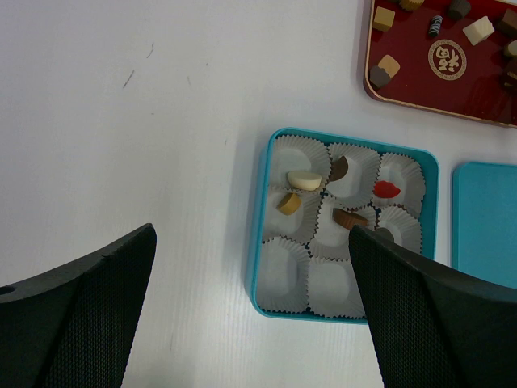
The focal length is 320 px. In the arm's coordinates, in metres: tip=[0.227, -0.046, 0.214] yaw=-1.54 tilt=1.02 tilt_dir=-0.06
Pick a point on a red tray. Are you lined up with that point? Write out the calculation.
Red tray: pixel (474, 96)
Going straight down, the gripper lands at: (226, 237)
Gap right in the picture ≈ 0.316 m
Gap up in the picture ≈ 0.179 m
Picture right, in the arm's axes = (cos(yaw), sin(yaw)) = (cos(-1.54), sin(-1.54)) = (0.031, -1.000)
Picture up, in the arm's axes = (-sin(yaw), cos(yaw)) = (1.000, 0.031)
Move = gap right × picture right + gap up × picture up = 0.316 × (0.031, -1.000) + 0.179 × (1.000, 0.031) = (0.189, -0.310) m
Goal = tip + move = (0.227, -0.046) + (0.189, -0.310) = (0.416, -0.356) m
Distance to move = √(0.189² + (-0.310)²) = 0.363 m
Lined up (within 0.02 m)? 0.363 ≥ 0.02, so no
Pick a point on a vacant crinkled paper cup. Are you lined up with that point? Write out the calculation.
Vacant crinkled paper cup: pixel (284, 259)
Going straight down, the gripper lands at: (226, 237)
Gap right in the picture ≈ 0.063 m
Gap up in the picture ≈ -0.023 m
Picture right, in the arm's axes = (cos(yaw), sin(yaw)) = (cos(-1.54), sin(-1.54)) = (0.031, -1.000)
Picture up, in the arm's axes = (-sin(yaw), cos(yaw)) = (1.000, 0.031)
Move = gap right × picture right + gap up × picture up = 0.063 × (0.031, -1.000) + (-0.023) × (1.000, 0.031) = (-0.021, -0.064) m
Goal = tip + move = (0.227, -0.046) + (-0.021, -0.064) = (0.206, -0.110) m
Distance to move = √((-0.021)² + (-0.064)²) = 0.067 m
Lined up (within 0.02 m)? 0.067 ≥ 0.02, so no
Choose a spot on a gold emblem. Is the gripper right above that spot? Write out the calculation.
Gold emblem: pixel (447, 60)
Going straight down, the gripper lands at: (226, 237)
Gap right in the picture ≈ 0.280 m
Gap up in the picture ≈ 0.225 m
Picture right, in the arm's axes = (cos(yaw), sin(yaw)) = (cos(-1.54), sin(-1.54)) = (0.031, -1.000)
Picture up, in the arm's axes = (-sin(yaw), cos(yaw)) = (1.000, 0.031)
Move = gap right × picture right + gap up × picture up = 0.280 × (0.031, -1.000) + 0.225 × (1.000, 0.031) = (0.234, -0.273) m
Goal = tip + move = (0.227, -0.046) + (0.234, -0.273) = (0.461, -0.319) m
Distance to move = √(0.234² + (-0.273)²) = 0.360 m
Lined up (within 0.02 m)? 0.360 ≥ 0.02, so no
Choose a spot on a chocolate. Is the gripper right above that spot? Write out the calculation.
Chocolate: pixel (455, 15)
Going straight down, the gripper lands at: (226, 237)
Gap right in the picture ≈ 0.289 m
Gap up in the picture ≈ 0.282 m
Picture right, in the arm's axes = (cos(yaw), sin(yaw)) = (cos(-1.54), sin(-1.54)) = (0.031, -1.000)
Picture up, in the arm's axes = (-sin(yaw), cos(yaw)) = (1.000, 0.031)
Move = gap right × picture right + gap up × picture up = 0.289 × (0.031, -1.000) + 0.282 × (1.000, 0.031) = (0.291, -0.280) m
Goal = tip + move = (0.227, -0.046) + (0.291, -0.280) = (0.518, -0.326) m
Distance to move = √(0.291² + (-0.280)²) = 0.404 m
Lined up (within 0.02 m)? 0.404 ≥ 0.02, so no
